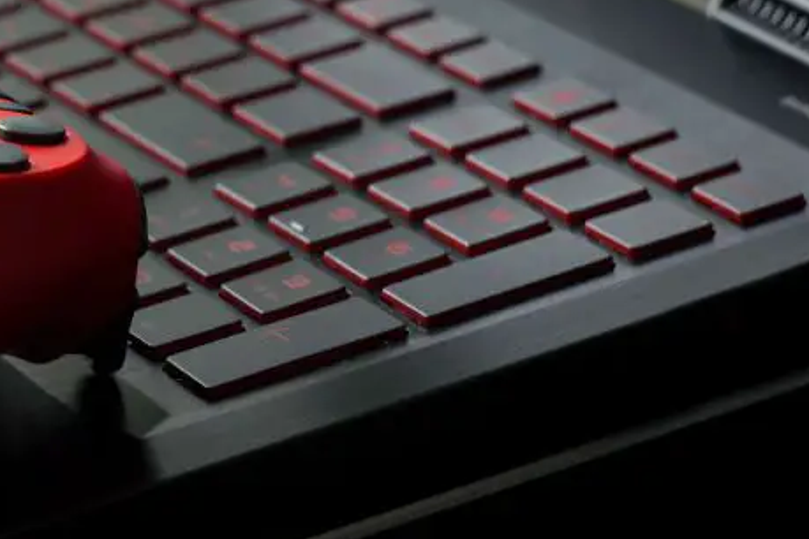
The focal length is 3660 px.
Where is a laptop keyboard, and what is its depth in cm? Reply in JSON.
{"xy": [157, 50], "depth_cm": 67.0}
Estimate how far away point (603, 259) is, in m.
0.583
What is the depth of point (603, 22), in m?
0.688
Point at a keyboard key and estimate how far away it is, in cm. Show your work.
Pixel: (497, 280)
Opposite edges: (388, 303), (607, 254)
Apparent span = sqrt((607 - 388)**2 + (303 - 254)**2) = 224 px
Physical span ~ 3.5 cm
Distance = focal length * physical span / apparent span = 3660 * 3.5 / 224 = 57.2 cm
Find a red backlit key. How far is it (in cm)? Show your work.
Pixel: (282, 349)
Opposite edges: (177, 377), (399, 321)
Apparent span = sqrt((399 - 177)**2 + (377 - 321)**2) = 229 px
Physical span ~ 3.5 cm
Distance = focal length * physical span / apparent span = 3660 * 3.5 / 229 = 55.9 cm
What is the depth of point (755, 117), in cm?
64.2
